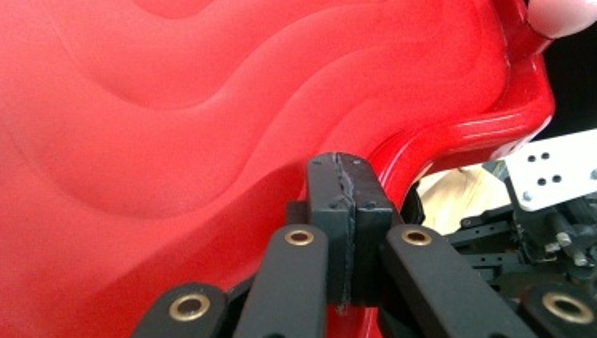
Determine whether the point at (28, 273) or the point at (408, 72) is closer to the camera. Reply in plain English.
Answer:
I'd say the point at (28, 273).
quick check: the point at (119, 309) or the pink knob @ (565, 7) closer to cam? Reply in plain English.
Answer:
That's the point at (119, 309).
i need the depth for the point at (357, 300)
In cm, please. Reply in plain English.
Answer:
That's 8.5 centimetres.
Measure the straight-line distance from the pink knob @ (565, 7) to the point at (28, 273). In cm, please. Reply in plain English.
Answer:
It comes to 23.2 centimetres.
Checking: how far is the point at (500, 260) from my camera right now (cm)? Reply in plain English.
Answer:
Maybe 23.1 centimetres.
